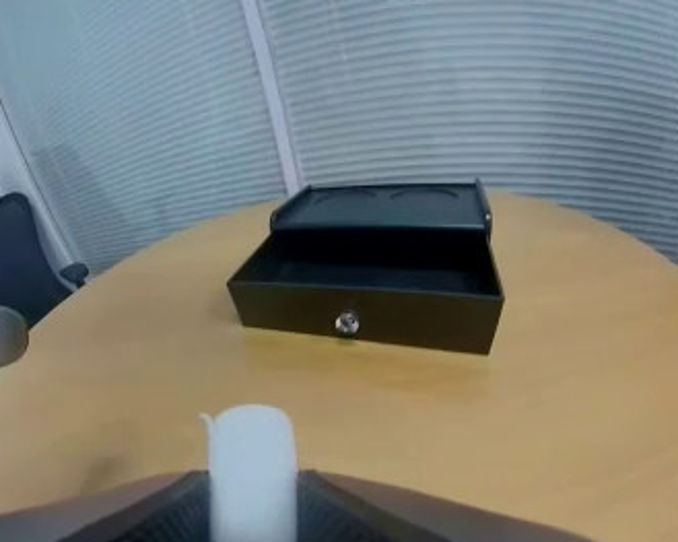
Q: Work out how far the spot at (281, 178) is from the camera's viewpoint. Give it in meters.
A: 0.784
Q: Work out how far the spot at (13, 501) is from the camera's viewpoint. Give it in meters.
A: 0.119
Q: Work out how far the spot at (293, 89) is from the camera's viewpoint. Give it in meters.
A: 0.679
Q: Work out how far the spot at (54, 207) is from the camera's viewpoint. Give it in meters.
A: 0.955
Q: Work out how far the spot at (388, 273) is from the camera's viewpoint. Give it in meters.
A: 0.358
